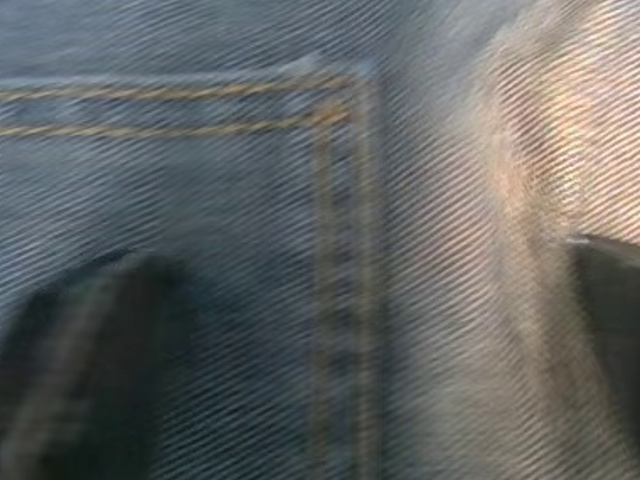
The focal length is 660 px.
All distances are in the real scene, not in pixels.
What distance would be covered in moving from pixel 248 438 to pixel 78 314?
0.033 meters

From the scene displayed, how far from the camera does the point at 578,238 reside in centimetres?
10.1

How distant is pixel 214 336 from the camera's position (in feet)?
0.318

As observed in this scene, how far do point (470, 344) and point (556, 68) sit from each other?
0.156 feet

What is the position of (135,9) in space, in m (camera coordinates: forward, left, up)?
(0.117, 0.034, 0.042)

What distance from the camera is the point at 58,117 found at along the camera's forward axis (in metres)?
0.112

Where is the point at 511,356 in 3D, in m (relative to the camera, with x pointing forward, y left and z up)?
(0.097, -0.028, -0.017)

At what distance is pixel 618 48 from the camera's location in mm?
108

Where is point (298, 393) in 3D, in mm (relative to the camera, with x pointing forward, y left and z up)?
(93, 3, -21)

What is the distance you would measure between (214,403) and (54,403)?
3.5 centimetres

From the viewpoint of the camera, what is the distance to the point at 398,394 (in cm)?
9.5

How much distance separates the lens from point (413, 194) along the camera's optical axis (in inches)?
4.05

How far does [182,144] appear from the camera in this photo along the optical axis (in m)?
0.109

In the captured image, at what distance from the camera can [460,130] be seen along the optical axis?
0.103 m

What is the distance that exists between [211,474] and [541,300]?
0.179 ft

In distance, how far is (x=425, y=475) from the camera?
91mm

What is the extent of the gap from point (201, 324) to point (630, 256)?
2.42 inches
